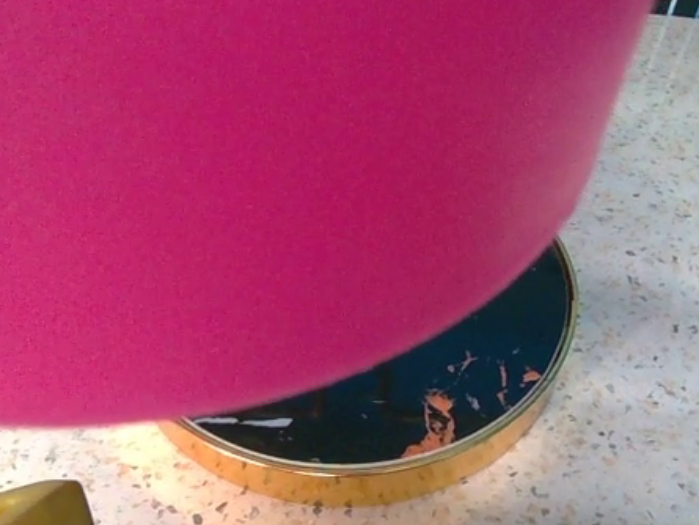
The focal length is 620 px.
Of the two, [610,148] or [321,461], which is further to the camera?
[610,148]

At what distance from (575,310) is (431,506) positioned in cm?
7.7

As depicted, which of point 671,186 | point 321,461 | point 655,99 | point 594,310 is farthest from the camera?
point 655,99

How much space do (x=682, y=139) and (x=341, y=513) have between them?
0.253 meters

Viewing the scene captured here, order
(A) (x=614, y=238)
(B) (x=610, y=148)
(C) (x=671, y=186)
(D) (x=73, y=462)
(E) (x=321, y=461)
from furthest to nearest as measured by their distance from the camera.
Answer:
1. (B) (x=610, y=148)
2. (C) (x=671, y=186)
3. (A) (x=614, y=238)
4. (D) (x=73, y=462)
5. (E) (x=321, y=461)

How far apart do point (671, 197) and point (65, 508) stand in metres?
0.266

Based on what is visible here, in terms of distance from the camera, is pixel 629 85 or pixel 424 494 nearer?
pixel 424 494

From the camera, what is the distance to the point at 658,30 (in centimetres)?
38.8

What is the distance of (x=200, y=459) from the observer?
17.5 centimetres

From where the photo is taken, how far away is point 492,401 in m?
0.172

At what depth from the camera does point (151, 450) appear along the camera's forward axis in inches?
7.26

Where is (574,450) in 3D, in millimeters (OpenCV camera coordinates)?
(69, 57, 182)

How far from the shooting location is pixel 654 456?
180 millimetres

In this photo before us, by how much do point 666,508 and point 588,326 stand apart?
0.224 ft

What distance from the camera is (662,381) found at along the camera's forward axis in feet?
0.653

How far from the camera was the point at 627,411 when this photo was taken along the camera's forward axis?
19.1cm

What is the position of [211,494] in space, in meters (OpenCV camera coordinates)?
(-0.039, 0.066, 0.174)

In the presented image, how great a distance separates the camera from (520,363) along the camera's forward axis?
181 millimetres

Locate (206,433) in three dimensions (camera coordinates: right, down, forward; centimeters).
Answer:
(-3.8, 4.6, 16.7)

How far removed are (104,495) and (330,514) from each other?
0.211ft

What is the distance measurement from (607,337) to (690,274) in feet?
0.172

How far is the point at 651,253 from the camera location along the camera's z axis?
242mm

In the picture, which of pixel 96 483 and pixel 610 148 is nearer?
pixel 96 483
